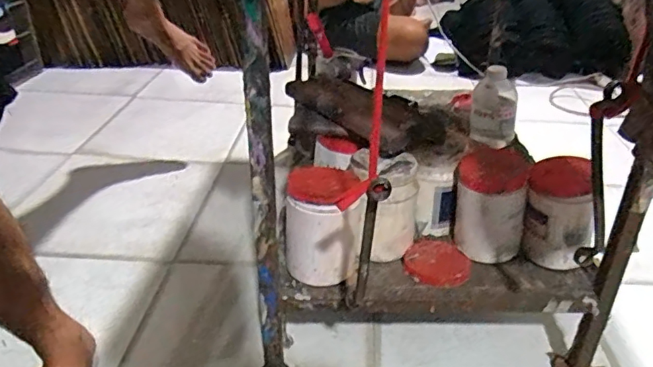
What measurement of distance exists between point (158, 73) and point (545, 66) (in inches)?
64.30

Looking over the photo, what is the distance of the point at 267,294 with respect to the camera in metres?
0.720

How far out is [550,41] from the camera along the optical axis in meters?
2.219

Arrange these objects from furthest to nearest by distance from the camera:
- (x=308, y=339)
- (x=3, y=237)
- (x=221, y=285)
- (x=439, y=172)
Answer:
(x=221, y=285) → (x=308, y=339) → (x=439, y=172) → (x=3, y=237)

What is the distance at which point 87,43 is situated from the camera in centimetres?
196.9

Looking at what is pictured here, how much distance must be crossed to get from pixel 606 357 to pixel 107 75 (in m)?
1.885

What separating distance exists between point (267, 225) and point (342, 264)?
0.128 metres

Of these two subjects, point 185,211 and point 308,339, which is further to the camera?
point 185,211

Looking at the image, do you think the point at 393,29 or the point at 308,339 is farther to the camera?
the point at 393,29

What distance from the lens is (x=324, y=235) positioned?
2.284 feet

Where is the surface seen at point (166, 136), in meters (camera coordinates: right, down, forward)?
(-0.473, -0.143, 1.579)

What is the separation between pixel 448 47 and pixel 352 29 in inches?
16.09

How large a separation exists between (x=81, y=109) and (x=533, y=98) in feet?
5.298

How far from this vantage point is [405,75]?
2.132 metres

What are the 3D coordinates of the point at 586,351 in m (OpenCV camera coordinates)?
(0.395, 0.255, 0.758)

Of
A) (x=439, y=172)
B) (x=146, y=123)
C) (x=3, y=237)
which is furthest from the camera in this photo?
(x=146, y=123)

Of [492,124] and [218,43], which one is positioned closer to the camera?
[492,124]

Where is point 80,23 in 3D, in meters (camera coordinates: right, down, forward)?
(-0.893, -0.588, 1.940)

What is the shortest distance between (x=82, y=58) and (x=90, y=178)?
84.1 cm

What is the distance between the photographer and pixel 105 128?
1.583 metres

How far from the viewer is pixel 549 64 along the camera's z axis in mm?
2209

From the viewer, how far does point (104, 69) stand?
2.000 m

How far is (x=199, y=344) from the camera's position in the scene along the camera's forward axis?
2.892 feet
